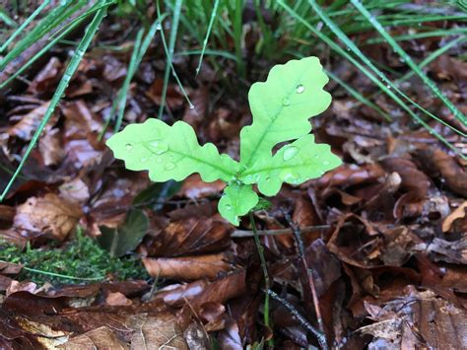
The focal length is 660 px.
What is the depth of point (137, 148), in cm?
28.8
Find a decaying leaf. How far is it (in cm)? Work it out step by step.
Position in the image: (187, 266)
Edge pixels: (146, 268), (231, 266)
Size in pixels = √((231 − 146)² + (268 − 266)²) = 85 px
Physical size ≈ 4.8 cm
Depth = focal length × physical size ÷ size in pixels = 660 × 4.8 ÷ 85 = 37.3 cm
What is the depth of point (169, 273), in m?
0.374
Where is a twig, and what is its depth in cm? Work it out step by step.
Position in the image: (306, 269)
Edge pixels: (288, 213), (325, 338)
Size in pixels = √((325 − 288)² + (338 − 213)²) = 130 px
Physical size ≈ 7.0 cm
Depth = focal length × physical size ÷ size in pixels = 660 × 7.0 ÷ 130 = 35.5 cm
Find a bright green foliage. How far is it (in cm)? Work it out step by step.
Position in the image: (257, 142)
Edge pixels: (127, 168), (328, 105)
Size in pixels = √((328 − 127)² + (168 − 105)²) = 211 px
Physical size ≈ 9.3 cm
Depth = focal length × physical size ÷ size in pixels = 660 × 9.3 ÷ 211 = 29.1 cm
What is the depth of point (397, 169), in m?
0.434
